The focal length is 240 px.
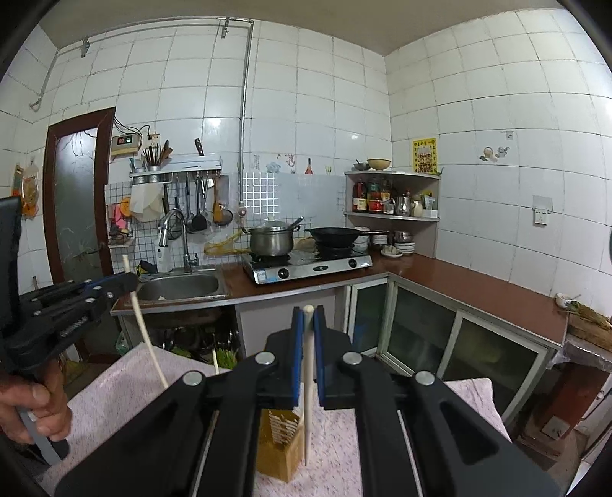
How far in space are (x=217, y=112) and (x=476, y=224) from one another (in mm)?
1908

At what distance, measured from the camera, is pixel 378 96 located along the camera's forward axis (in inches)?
70.26

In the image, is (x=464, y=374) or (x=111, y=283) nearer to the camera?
(x=111, y=283)

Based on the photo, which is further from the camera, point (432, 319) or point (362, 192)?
point (362, 192)

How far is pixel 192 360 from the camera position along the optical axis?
1.915 feet

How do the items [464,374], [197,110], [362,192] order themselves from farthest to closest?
[362,192], [197,110], [464,374]

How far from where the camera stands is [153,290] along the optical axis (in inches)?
41.83

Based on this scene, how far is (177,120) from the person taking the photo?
1.193m

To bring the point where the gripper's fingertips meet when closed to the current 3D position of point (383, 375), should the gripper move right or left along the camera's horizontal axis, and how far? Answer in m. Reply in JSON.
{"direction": "right", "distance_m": 0.025}

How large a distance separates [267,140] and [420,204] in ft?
3.918

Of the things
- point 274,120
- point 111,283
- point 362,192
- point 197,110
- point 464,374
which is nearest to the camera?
point 111,283

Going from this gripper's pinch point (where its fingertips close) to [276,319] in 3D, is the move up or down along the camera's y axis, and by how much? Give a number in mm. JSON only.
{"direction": "down", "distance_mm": 319}

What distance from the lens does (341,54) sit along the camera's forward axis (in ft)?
5.053

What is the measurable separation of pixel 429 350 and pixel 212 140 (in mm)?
1872

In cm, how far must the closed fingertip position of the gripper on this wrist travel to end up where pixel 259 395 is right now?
6.8

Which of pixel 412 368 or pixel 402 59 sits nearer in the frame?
pixel 412 368

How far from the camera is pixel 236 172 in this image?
4.736 feet

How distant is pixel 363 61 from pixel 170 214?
6.902ft

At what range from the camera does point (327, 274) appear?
1.299 metres

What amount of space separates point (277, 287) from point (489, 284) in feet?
4.075

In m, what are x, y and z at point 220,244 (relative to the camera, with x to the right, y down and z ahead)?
(-0.555, -0.044, 1.452)

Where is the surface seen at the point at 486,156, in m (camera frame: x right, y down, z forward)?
(1.208, -0.634, 1.138)

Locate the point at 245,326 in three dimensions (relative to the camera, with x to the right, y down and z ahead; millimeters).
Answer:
(-295, 368, 1085)

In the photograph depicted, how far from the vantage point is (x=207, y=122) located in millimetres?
1284

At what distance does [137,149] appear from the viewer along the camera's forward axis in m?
1.090

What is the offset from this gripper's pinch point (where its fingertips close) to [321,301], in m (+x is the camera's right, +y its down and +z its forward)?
(0.086, 0.243, 1.164)

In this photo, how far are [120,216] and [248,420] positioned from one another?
1.605 metres
